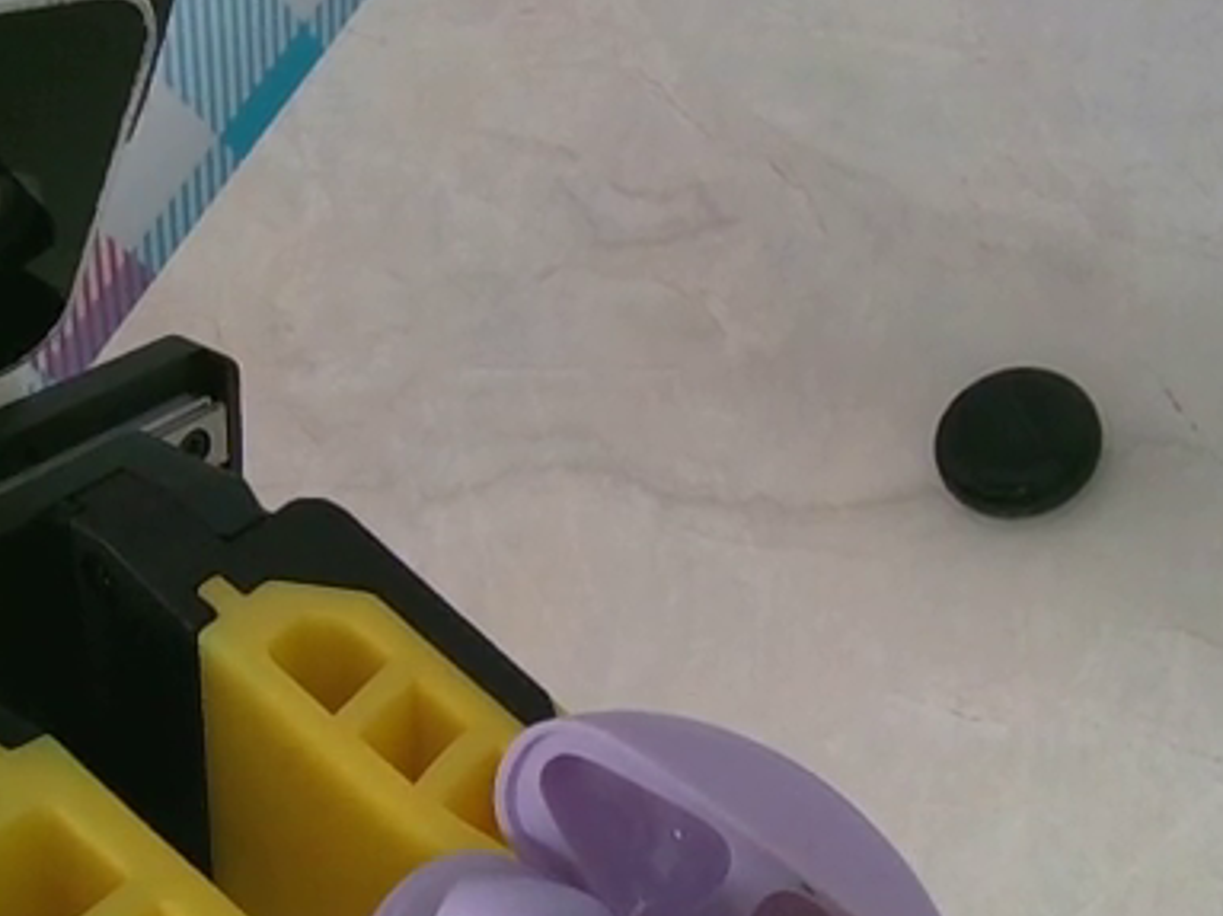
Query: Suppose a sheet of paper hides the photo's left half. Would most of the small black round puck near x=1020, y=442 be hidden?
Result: no
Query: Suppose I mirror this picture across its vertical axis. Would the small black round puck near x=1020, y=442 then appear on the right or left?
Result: left
